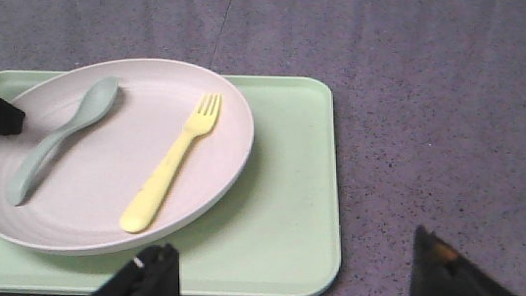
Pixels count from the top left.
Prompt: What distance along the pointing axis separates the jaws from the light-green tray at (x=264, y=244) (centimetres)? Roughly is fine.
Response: 21 cm ahead.

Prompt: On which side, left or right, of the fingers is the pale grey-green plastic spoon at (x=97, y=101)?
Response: The pale grey-green plastic spoon at (x=97, y=101)? left.

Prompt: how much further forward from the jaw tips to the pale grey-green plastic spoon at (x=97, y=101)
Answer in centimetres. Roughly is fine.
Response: 35 cm.

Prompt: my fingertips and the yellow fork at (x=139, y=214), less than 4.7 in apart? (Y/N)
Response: N

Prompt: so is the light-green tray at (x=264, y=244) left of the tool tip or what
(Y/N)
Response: Y

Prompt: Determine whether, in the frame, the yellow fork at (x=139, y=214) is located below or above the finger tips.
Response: The yellow fork at (x=139, y=214) appears above the finger tips in the frame.

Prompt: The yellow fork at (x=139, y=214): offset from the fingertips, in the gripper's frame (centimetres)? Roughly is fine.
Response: Measured from the fingertips in the gripper's frame, the yellow fork at (x=139, y=214) lies 11 cm to the left, 11 cm down and 23 cm forward.

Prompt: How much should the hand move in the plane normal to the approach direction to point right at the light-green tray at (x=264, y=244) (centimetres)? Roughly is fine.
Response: It's 2 cm to the left and 12 cm down in the gripper's frame.

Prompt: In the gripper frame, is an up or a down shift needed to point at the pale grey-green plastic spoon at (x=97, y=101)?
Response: Shift down.

